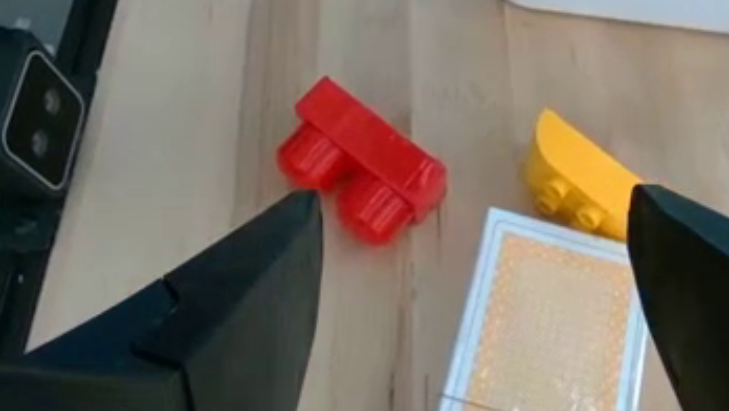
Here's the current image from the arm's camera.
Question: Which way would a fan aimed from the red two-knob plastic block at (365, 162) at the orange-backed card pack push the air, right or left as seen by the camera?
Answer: right

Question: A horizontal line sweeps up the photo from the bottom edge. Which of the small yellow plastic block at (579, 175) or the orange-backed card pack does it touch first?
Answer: the orange-backed card pack

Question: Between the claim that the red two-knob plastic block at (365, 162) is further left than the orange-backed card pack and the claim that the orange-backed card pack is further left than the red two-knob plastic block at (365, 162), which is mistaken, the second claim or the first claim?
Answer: the second claim

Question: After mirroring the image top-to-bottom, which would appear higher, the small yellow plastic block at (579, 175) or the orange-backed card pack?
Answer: the orange-backed card pack

